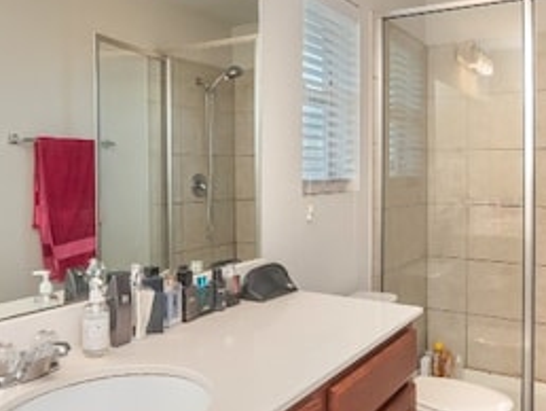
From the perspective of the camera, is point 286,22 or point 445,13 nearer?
point 286,22

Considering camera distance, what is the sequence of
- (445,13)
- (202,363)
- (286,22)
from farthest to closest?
(445,13)
(286,22)
(202,363)

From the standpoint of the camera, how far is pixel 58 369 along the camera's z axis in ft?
4.06

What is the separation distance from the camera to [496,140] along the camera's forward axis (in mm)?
3026

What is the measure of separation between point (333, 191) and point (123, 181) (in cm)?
121

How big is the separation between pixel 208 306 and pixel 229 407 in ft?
2.20

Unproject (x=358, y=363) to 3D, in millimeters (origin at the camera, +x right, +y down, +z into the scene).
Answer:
(200, 370, 1436)

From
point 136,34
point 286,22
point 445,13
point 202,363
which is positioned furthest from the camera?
point 445,13

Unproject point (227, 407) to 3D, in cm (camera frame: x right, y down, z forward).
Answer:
(-8, 35, 106)

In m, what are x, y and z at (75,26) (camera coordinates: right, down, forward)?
(-0.49, -0.44, 1.42)

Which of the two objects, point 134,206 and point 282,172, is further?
point 282,172

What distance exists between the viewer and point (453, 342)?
3.27 meters

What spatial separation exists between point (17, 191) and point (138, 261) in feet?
1.40

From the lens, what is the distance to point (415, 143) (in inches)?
126

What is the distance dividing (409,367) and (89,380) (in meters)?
0.91

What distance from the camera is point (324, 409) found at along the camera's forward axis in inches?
50.0

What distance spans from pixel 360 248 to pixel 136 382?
174cm

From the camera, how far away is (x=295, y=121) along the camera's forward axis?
226cm

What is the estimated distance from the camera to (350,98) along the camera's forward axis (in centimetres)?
273

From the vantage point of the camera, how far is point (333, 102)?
102 inches

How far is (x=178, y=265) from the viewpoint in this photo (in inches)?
69.4

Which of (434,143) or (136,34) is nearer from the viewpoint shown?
(136,34)

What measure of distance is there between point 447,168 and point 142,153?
6.70 ft
